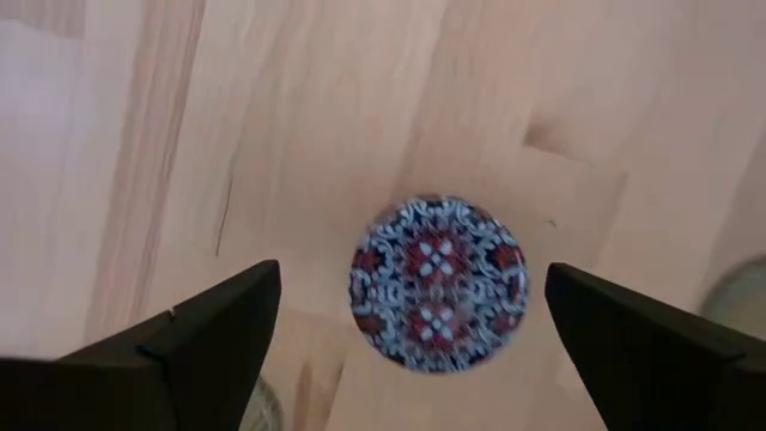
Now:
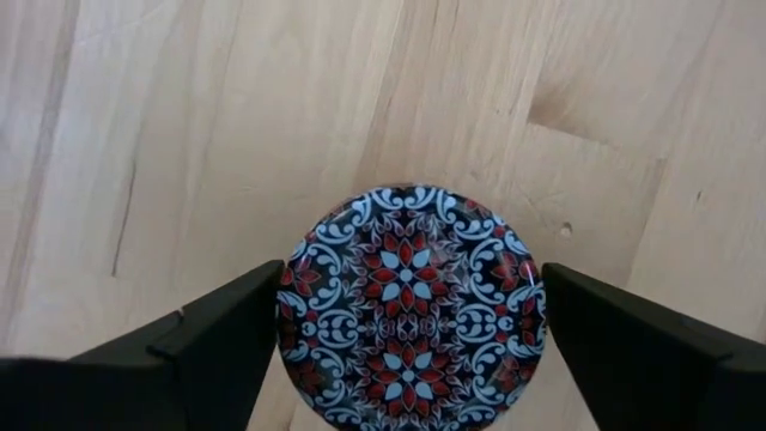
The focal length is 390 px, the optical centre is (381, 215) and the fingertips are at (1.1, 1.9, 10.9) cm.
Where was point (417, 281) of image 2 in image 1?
[444, 263]
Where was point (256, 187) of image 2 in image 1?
[320, 190]
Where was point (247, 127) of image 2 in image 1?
[314, 147]
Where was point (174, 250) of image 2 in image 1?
[260, 236]
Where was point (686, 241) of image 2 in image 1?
[642, 233]
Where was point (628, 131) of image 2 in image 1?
[601, 152]
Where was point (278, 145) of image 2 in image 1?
[336, 160]
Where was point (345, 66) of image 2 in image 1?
[387, 103]
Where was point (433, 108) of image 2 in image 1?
[452, 134]
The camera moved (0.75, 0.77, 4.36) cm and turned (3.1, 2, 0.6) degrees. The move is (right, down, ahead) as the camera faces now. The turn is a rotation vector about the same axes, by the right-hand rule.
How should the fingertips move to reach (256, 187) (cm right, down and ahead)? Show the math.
Same point in image 1: (320, 190)
Lens distortion: small
With the camera's turn undone = (320, 190) rotated by (-3.1, -2, -0.6) degrees = (306, 212)
Shift in x = 306 − 256 = 50 px
Pixels from centre = 306 − 381 = -75 px
Depth = (focal length × move right − pixels from centre × move ahead) ÷ shift = (390 × 0.75 − (-75) × 4.36) ÷ 50 = (292.5 − (-327)) ÷ 50 = 619.5 ÷ 50 = 12.4 cm
Right of the camera = (x − centre x) × depth ÷ focal length = (256 − 381) × 12.4 ÷ 390 = -4.0 cm
Down from the camera = (y − centre y) × depth ÷ focal length = (187 − 215) × 12.4 ÷ 390 = -0.9 cm
Offset = (right, down, depth) − fingertips = (-4.0, -0.9, 12.4) − (1.1, 1.9, 10.9) = (-5.1, -2.8, 1.5) cm
Between the fingers? no
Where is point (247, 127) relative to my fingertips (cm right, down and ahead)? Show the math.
Same point in image 1: (314, 147)
Lens distortion: small
With the camera's turn undone = (314, 147) rotated by (-3.1, -2, -0.6) degrees = (300, 169)
Shift in x = 300 − 247 = 53 px
Pixels from centre = 300 − 381 = -81 px
Depth = (focal length × move right − pixels from centre × move ahead) ÷ shift = (390 × 0.75 − (-81) × 4.36) ÷ 53 = (292.5 − (-353.16)) ÷ 53 = 645.66 ÷ 53 = 12.2 cm
Right of the camera = (x − centre x) × depth ÷ focal length = (247 − 381) × 12.2 ÷ 390 = -4.2 cm
Down from the camera = (y − centre y) × depth ÷ focal length = (127 − 215) × 12.2 ÷ 390 = -2.8 cm
Offset = (right, down, depth) − fingertips = (-4.2, -2.8, 12.2) − (1.1, 1.9, 10.9) = (-5.3, -4.7, 1.3) cm
Between the fingers? no
